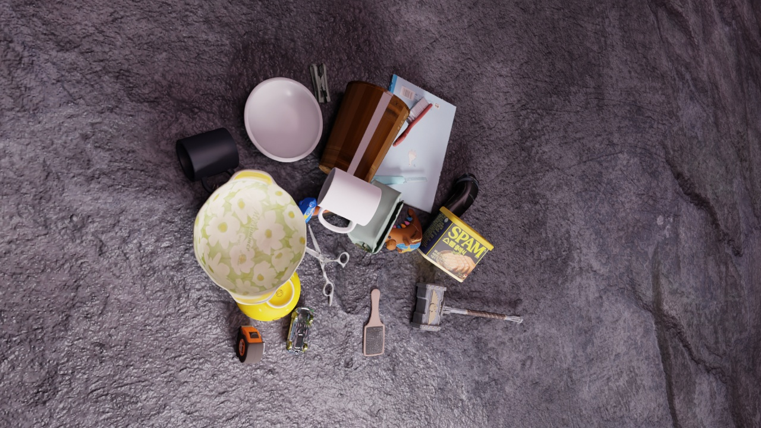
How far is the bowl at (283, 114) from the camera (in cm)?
98.4
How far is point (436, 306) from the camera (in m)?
1.216
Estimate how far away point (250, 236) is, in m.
0.872
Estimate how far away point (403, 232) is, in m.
1.099
